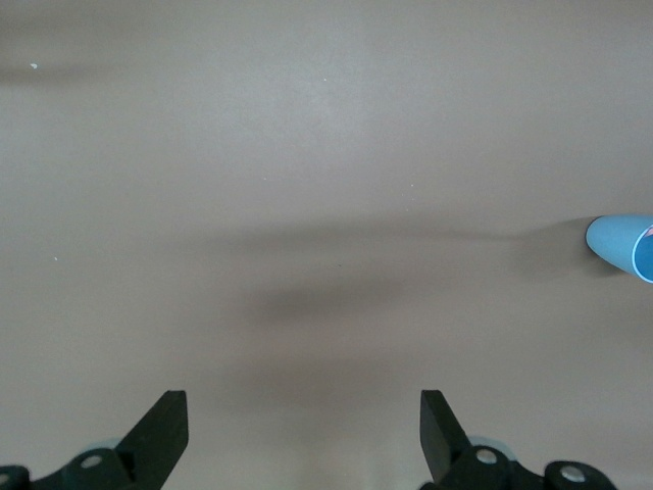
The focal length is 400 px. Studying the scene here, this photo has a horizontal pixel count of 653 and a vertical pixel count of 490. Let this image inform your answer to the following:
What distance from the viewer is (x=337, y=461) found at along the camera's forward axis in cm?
62.2

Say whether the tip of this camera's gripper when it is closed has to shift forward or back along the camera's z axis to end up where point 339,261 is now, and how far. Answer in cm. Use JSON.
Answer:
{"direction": "forward", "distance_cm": 38.8}

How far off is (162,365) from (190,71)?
0.409 m

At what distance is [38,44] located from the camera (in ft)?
1.553

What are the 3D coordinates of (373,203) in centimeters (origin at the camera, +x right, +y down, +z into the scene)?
(5.9, -6.1, 53.2)

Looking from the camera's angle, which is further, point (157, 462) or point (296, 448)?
point (296, 448)

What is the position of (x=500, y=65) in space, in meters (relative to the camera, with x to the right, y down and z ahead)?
(0.213, -0.229, 0.489)

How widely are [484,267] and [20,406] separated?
71.9cm

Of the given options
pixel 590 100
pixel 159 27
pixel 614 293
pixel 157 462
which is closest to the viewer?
pixel 157 462

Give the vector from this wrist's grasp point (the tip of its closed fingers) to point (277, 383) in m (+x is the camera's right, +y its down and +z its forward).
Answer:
(-0.068, 0.137, 0.423)

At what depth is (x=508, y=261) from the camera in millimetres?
557

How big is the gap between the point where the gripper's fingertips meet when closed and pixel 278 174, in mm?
397

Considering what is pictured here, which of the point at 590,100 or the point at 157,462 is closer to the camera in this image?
the point at 157,462

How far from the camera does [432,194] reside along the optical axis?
1.749ft

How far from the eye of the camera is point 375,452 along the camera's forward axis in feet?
2.031

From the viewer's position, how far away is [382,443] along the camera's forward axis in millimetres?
615

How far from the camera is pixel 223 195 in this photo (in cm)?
52.8

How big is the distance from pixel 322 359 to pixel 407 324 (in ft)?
0.440

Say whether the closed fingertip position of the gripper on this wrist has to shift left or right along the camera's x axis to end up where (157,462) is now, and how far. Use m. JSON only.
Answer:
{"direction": "left", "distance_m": 0.045}

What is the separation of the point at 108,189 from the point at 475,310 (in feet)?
1.747

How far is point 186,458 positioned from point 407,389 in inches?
14.32

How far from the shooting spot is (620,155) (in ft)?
1.711

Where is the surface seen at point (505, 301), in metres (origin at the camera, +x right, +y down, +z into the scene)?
(0.253, 0.075, 0.566)

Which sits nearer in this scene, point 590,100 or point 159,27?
point 159,27

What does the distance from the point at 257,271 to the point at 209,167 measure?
0.152 meters

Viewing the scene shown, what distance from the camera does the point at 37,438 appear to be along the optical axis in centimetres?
60.6

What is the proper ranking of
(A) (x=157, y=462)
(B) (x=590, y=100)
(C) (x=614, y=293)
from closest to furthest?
(A) (x=157, y=462) → (B) (x=590, y=100) → (C) (x=614, y=293)
